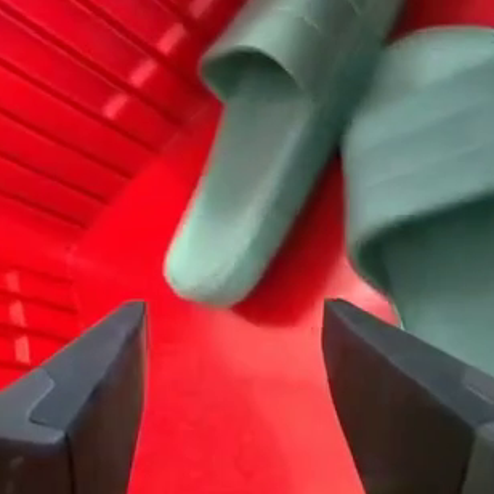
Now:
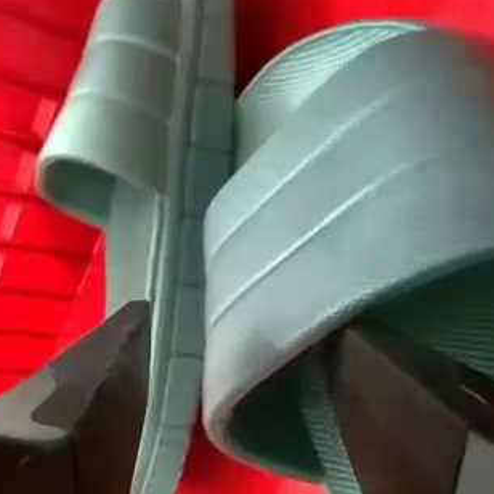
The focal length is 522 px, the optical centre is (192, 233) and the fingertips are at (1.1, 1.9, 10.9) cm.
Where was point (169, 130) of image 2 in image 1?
[335, 59]
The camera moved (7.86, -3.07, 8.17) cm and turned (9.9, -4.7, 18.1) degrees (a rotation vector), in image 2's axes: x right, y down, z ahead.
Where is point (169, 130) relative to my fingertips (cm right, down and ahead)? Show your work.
Same point in image 1: (335, 59)
Lens distortion: small
Corrected for the turn = (335, 59) rotated by (-9.9, 4.7, -18.1) degrees = (327, 110)
Shift in x = 327 - 169 = 158 px
Pixels from centre = 327 - 192 = 135 px
Depth = (focal length * move right - pixels from centre * move ahead) / shift = (522 * 7.86 - 135 * 8.17) / 158 = (4102.92 - 1102.95) / 158 = 2999.97 / 158 = 19.0 cm
Right of the camera = (x - centre x) * depth / focal length = (169 - 192) * 19.0 / 522 = -0.8 cm
Down from the camera = (y - centre y) * depth / focal length = (130 - 233) * 19.0 / 522 = -3.7 cm
From the fingertips = (right, down, depth) - fingertips = (-0.8, -3.7, 19.0) - (1.1, 1.9, 10.9) = (-1.9, -5.6, 8.1) cm
Between the fingers? no
